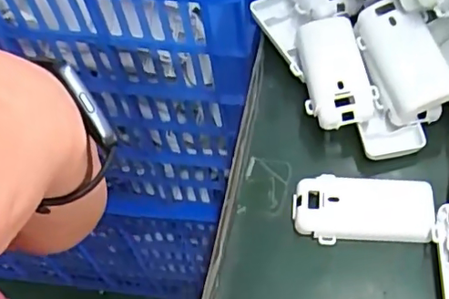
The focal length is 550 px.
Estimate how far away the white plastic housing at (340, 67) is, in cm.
41.4
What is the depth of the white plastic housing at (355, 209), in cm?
37.6
